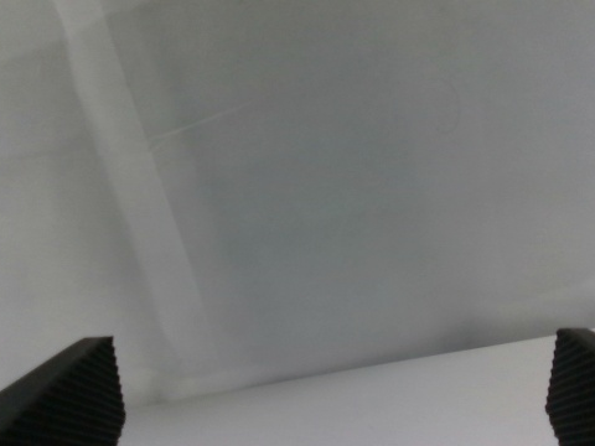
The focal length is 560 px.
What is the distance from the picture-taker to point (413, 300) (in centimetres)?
61.5

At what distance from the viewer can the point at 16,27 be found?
556 millimetres

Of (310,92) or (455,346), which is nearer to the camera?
(310,92)

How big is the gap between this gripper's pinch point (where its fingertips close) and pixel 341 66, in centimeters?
46.4

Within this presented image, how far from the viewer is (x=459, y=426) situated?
495mm

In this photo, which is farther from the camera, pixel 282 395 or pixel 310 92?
pixel 282 395

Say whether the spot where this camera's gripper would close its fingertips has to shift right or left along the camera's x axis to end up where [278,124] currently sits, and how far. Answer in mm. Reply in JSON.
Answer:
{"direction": "left", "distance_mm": 29}

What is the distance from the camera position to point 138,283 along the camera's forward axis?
0.636 m

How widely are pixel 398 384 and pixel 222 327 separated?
20.7cm

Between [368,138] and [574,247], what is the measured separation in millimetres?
245

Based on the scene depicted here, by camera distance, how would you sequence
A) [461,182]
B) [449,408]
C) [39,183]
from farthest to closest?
[39,183], [461,182], [449,408]

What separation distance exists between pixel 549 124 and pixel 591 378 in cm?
49.8

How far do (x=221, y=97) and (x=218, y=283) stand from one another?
0.669ft

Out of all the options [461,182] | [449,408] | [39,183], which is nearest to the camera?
[449,408]

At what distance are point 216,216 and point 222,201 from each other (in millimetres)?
19

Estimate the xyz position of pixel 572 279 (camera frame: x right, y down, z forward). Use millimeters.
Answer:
(292, 60, 592)

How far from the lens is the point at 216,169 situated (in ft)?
1.921

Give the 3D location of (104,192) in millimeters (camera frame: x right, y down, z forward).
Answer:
(-205, -32, 604)

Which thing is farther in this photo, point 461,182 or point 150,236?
point 150,236

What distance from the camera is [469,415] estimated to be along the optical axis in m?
0.506

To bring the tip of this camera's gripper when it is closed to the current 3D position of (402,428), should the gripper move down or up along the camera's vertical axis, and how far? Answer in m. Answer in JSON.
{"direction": "down", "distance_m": 0.157}

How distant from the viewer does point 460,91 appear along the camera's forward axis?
1.772 feet

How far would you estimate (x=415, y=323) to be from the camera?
0.623 m

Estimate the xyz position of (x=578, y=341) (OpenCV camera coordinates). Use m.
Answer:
(0.054, 0.023, 0.106)

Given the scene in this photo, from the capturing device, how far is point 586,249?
22.86 inches

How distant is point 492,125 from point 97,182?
16.17 inches

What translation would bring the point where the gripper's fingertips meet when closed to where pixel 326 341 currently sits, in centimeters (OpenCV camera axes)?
(2.3, 10.3, 52.1)
